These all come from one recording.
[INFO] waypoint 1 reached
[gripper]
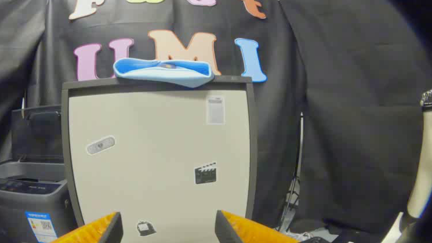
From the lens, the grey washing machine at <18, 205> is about 17.0 cm away.
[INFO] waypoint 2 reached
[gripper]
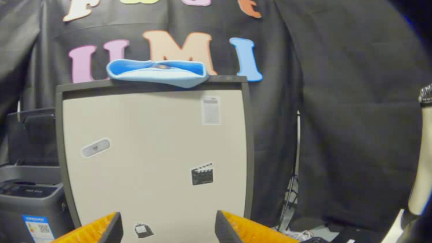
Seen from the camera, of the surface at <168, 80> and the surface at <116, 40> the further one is the surface at <116, 40>.
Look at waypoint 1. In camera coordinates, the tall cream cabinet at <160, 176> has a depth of 29.8 cm.
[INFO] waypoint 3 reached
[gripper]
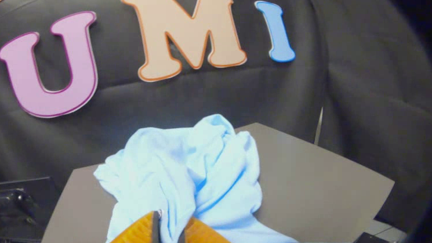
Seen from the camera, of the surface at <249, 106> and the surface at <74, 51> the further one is the surface at <249, 106>.
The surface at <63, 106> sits 36.6 cm from the camera.
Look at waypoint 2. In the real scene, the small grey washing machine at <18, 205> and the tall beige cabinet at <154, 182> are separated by 28.4 cm, point to point.
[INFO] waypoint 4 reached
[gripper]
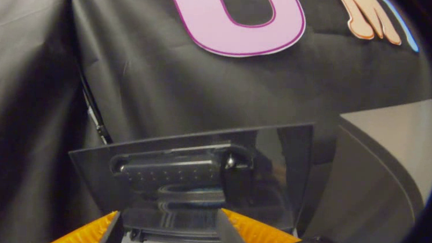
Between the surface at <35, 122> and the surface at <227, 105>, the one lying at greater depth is the surface at <227, 105>.
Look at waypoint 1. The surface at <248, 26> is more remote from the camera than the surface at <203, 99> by 61.1 cm.
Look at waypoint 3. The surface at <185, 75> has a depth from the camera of 47.3 cm.
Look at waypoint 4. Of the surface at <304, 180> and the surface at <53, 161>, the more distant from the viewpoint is the surface at <53, 161>.
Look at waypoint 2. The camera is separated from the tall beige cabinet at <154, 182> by 29.1 cm.
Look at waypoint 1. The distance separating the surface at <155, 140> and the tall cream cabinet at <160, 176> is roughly 7.1 cm.
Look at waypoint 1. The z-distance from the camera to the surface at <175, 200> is 30.2 cm.
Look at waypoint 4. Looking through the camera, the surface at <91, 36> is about 32.9 cm away.
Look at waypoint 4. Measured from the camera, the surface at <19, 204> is 16.1 cm away.
